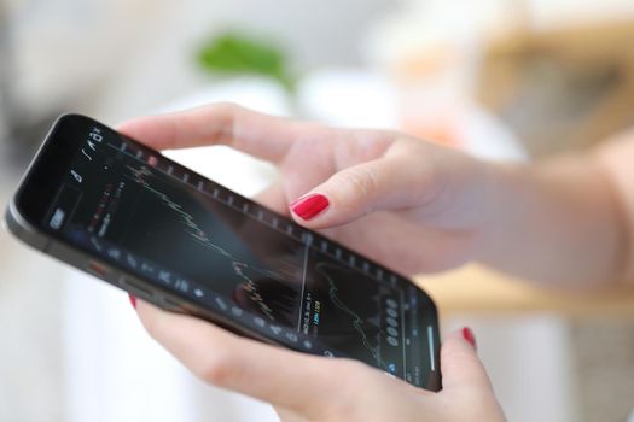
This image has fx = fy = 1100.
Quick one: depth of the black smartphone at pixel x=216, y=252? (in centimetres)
approx. 32.6 centimetres
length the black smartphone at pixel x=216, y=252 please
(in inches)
approx. 5.2 inches
